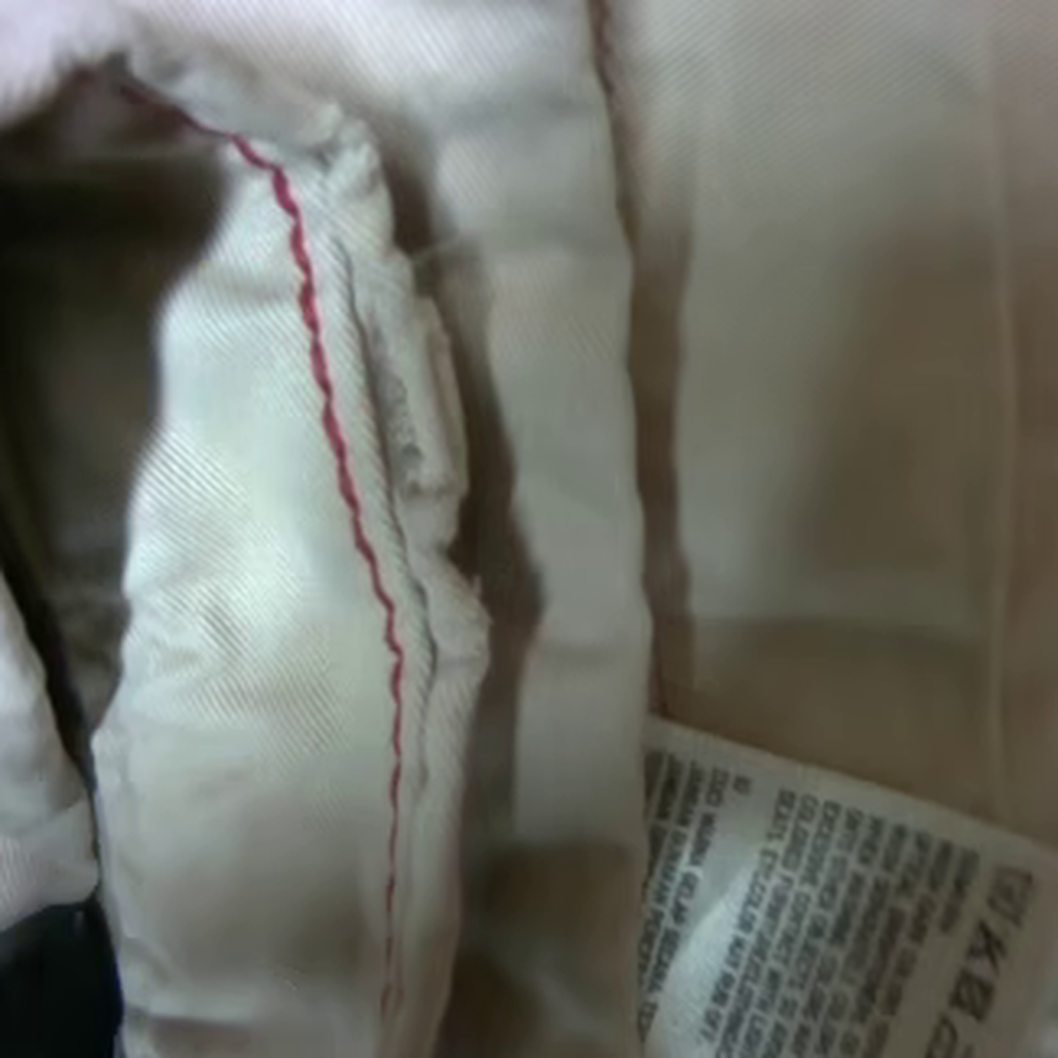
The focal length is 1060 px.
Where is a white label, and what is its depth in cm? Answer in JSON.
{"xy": [857, 916], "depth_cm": 8.5}
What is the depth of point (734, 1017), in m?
0.09
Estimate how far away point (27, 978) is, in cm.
8.1
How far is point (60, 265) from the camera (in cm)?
8.6
